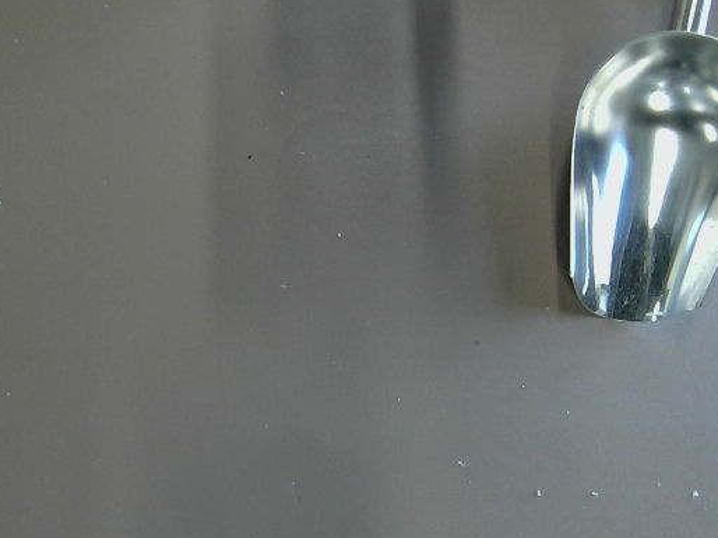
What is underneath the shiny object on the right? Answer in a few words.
A flat grey surface
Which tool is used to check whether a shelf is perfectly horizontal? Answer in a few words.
A spirit level
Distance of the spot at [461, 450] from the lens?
34.1 centimeters
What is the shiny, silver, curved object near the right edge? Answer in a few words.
A metal scoop
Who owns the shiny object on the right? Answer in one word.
Unknown
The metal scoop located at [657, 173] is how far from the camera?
34.1 centimeters
